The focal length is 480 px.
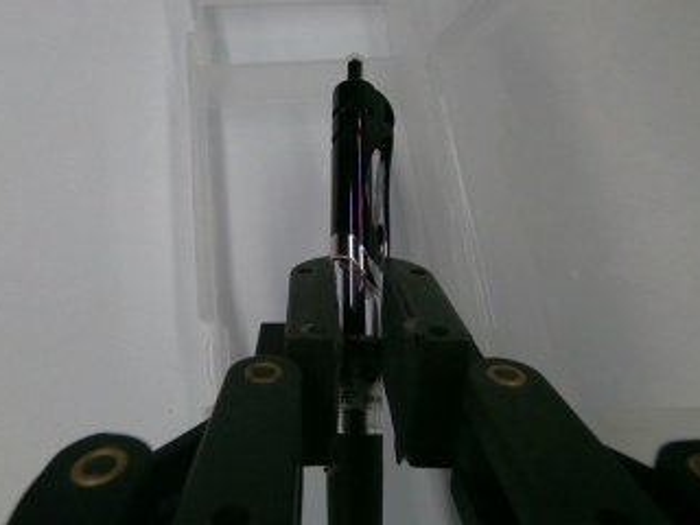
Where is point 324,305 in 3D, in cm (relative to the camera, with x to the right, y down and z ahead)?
(-0.5, 0.8, 8.5)

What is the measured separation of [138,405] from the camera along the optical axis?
0.418ft

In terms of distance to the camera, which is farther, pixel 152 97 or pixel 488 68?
pixel 488 68

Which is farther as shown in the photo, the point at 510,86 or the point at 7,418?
the point at 510,86

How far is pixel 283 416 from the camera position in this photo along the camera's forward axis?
0.197ft

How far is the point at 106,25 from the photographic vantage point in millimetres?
158

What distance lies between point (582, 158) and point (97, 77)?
16.8 cm

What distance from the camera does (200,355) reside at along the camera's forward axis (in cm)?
13.4

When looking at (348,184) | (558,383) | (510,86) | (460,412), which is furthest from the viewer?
(510,86)

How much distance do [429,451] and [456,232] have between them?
3.62 inches

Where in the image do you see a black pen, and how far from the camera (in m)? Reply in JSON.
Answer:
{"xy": [362, 178], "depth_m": 0.109}

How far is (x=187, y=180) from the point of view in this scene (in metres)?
0.15

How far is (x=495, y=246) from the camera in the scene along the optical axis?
0.517ft

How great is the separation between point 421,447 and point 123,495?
1.72 inches

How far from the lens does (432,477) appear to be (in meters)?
0.13

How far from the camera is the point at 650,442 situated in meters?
0.15

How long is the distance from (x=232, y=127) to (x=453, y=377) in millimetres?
115

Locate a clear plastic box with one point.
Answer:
[285, 143]

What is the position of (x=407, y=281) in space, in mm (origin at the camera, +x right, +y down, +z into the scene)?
(11, 4, 94)
